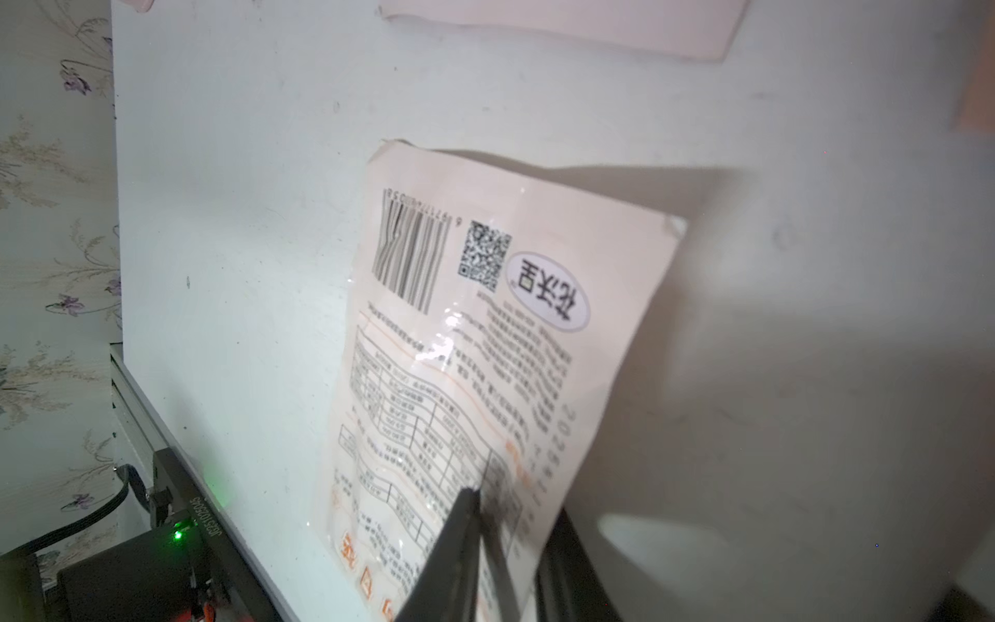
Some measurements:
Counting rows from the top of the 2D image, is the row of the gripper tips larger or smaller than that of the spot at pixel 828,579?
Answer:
smaller
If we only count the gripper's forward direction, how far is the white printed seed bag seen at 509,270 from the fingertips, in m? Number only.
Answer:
0.018
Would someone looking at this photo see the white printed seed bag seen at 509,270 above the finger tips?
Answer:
yes
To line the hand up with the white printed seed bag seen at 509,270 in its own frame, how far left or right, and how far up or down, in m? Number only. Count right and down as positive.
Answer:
(0.001, -0.058)
